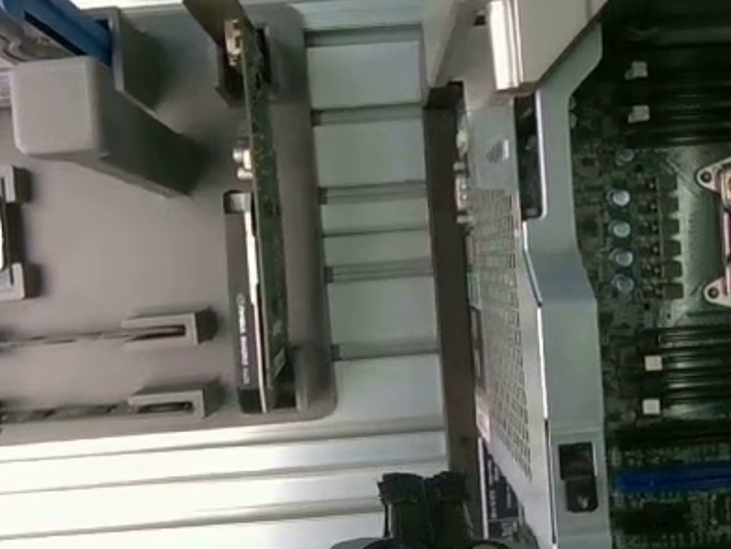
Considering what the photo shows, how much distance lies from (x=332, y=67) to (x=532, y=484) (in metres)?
0.233

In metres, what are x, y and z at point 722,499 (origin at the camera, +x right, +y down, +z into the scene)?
(0.176, 0.111, 0.353)

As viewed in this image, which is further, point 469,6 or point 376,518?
point 376,518

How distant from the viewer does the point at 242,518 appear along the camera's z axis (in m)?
0.374

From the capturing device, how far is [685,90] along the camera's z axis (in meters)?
0.346

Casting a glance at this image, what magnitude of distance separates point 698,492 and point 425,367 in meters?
0.147

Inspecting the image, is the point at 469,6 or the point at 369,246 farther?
the point at 369,246

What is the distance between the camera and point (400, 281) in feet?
1.215

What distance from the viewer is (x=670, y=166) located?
0.349 meters

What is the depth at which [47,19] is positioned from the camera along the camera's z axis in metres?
0.272

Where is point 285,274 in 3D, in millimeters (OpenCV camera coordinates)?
(-39, 0, 364)

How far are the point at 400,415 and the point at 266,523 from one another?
8.8 centimetres

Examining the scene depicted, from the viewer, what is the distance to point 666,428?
0.350 metres

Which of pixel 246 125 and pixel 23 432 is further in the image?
pixel 23 432

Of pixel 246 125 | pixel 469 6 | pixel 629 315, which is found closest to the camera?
pixel 469 6

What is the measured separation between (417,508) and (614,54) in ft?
0.891

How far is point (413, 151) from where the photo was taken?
0.371 m

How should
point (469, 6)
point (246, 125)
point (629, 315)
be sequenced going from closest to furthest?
point (469, 6) < point (246, 125) < point (629, 315)

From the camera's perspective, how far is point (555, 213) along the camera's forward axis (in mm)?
218

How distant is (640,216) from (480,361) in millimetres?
107

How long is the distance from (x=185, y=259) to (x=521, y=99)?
20.4cm

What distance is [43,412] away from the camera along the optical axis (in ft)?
1.199

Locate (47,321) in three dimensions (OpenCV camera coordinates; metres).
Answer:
(-0.157, 0.023, 0.366)
